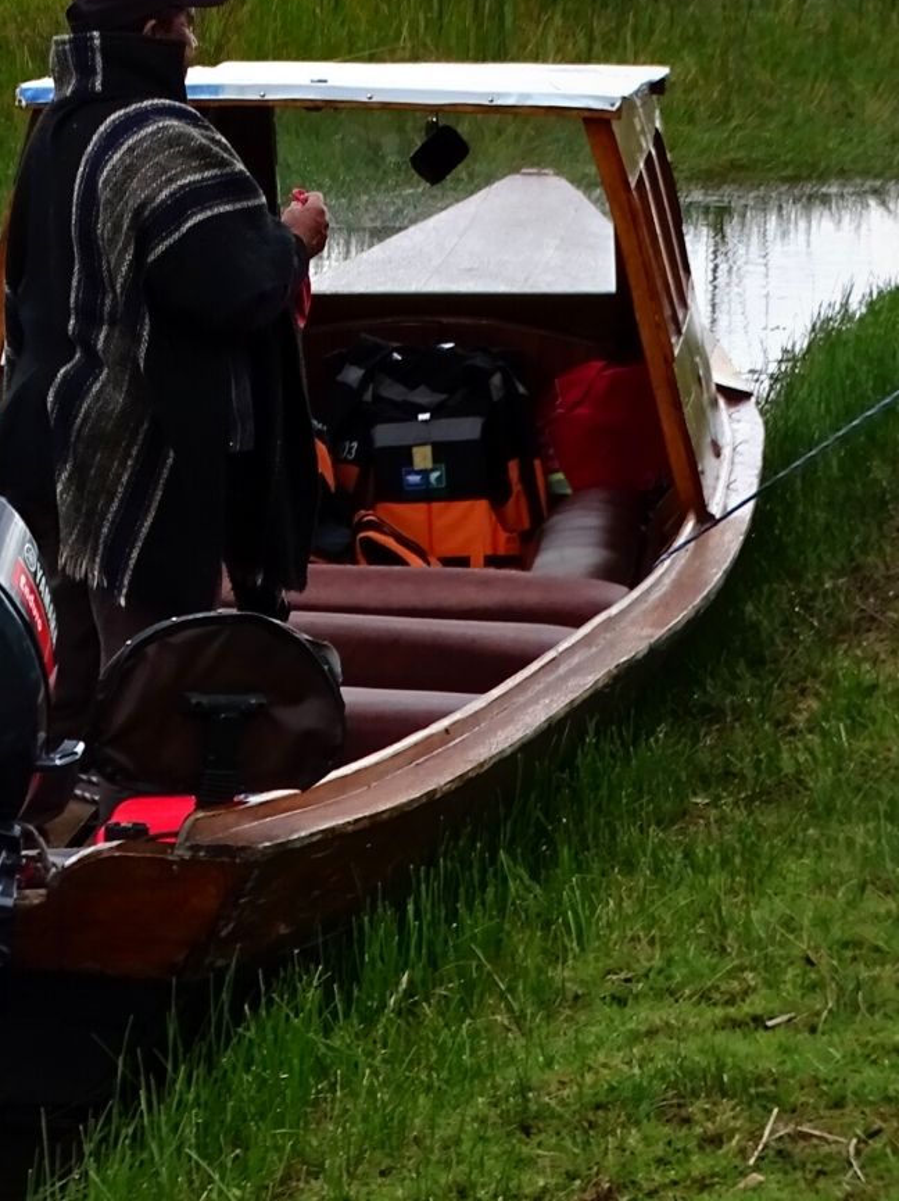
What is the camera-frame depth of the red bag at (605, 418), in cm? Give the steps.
Opposite edges: (604, 360), (604, 490)
Real span parallel to the image plane: about 28.9 cm
Span in pixels = 490 - 360 = 130 px
Focal length: about 6590 px
Depth = focal length * real span / span in pixels = 6590 * 28.9 / 130 = 1465.0 cm
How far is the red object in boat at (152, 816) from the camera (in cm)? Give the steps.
Opposite edges: (95, 840), (196, 799)
Real span parallel to the image plane: about 17.0 cm
Span in pixels = sqrt((196 - 95)^2 + (840 - 799)^2) = 109 px
Depth = focal length * real span / span in pixels = 6590 * 17.0 / 109 = 1027.8 cm
